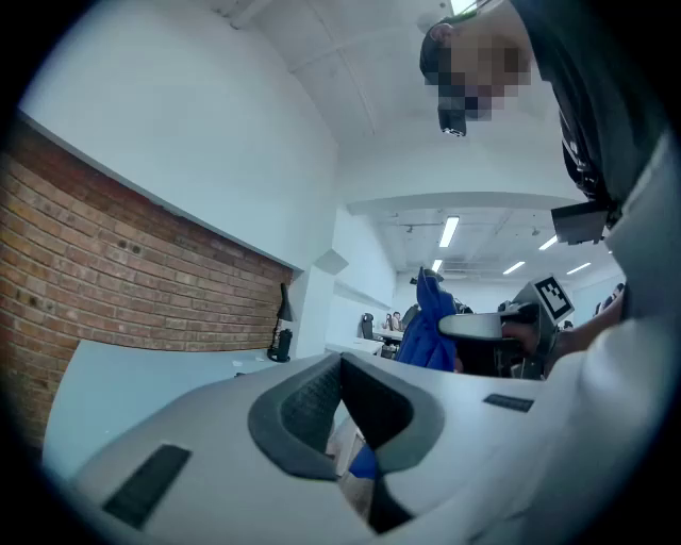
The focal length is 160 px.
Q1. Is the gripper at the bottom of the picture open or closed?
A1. The gripper's dark fingers appear to be closed, with their tips meeting.

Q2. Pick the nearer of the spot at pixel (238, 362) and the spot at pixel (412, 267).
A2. The spot at pixel (238, 362)

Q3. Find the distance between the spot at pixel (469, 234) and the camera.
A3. 330 cm

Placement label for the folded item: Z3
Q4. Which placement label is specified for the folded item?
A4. Z3

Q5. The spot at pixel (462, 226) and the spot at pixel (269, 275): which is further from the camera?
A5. The spot at pixel (462, 226)

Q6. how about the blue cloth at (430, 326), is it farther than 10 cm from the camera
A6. Yes

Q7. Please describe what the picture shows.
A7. A wide-angle view from a gripper shows a white-walled room with a brick section, a person leaning in from the upper right with a blurred face, and a blue cloth near another handheld device.

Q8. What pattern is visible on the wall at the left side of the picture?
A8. The wall shows a brick pattern with pale mortar lines.

